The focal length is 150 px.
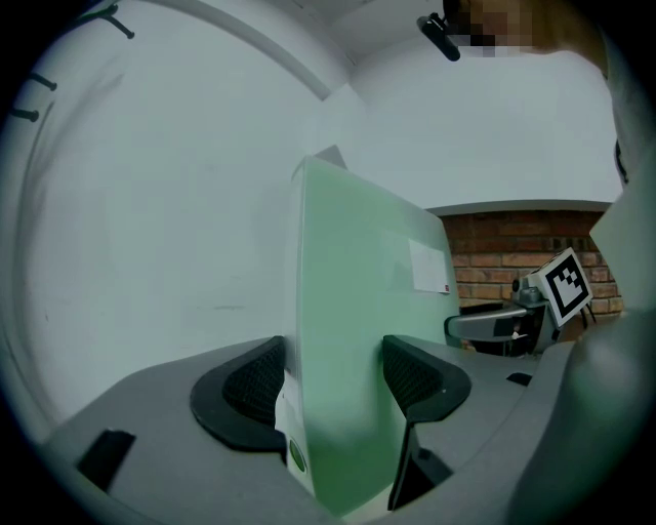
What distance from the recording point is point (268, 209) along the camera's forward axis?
0.45 metres

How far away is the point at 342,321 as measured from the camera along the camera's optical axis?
0.09 metres

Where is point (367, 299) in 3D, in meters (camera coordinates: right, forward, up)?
(0.024, 0.100, -0.026)

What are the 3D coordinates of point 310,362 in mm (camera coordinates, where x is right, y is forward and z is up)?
(-11, 73, -54)

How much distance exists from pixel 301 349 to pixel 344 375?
32mm

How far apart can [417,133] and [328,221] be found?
2.401 ft

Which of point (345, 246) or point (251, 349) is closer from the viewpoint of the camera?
point (251, 349)

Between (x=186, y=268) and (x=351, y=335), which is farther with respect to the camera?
(x=186, y=268)

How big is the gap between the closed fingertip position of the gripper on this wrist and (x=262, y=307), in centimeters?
38.4

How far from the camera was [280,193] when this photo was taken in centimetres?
47.8

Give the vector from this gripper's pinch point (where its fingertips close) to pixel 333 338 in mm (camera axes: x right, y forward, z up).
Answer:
(-6, -27, 9)

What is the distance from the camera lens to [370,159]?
617 millimetres

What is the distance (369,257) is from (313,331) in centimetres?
6.2

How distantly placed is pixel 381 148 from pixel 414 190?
0.28m

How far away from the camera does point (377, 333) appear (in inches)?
3.81

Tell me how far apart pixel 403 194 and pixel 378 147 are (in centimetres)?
28.6

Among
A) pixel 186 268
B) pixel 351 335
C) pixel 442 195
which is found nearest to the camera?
pixel 351 335

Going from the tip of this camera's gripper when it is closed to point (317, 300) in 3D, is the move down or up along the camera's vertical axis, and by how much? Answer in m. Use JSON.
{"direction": "up", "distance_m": 0.031}

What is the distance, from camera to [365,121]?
650 millimetres

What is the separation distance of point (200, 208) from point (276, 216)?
0.22 meters

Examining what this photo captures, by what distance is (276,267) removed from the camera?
1.526ft

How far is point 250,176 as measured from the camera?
396 mm

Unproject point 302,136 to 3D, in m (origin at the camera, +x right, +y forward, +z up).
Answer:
(-0.117, 0.547, 0.522)

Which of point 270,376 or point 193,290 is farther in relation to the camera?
point 193,290

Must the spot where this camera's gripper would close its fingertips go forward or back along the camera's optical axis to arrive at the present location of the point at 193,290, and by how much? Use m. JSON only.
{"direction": "forward", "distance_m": 0.177}

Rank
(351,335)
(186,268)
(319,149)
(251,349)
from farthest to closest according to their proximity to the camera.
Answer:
(319,149) > (186,268) > (351,335) > (251,349)

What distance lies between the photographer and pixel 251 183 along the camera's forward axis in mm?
400
